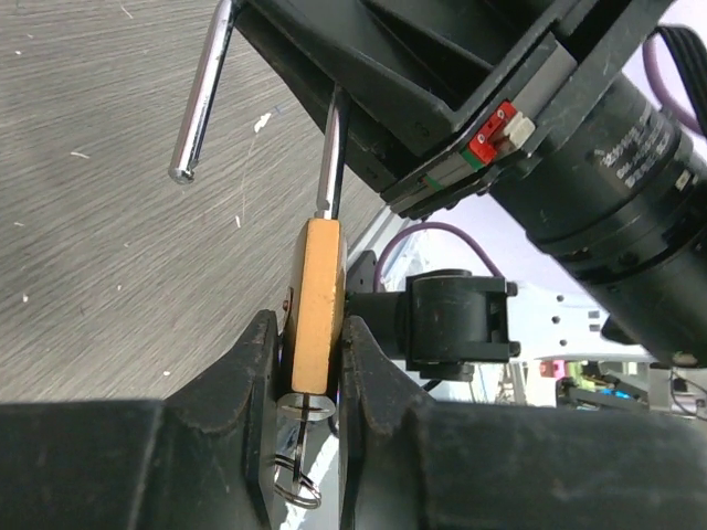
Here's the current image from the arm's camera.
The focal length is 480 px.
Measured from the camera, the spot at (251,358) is 4.0 inches away.
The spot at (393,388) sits 3.5 inches from the camera.
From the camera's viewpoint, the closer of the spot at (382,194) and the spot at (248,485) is the spot at (248,485).
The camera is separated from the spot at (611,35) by 5.4 inches.
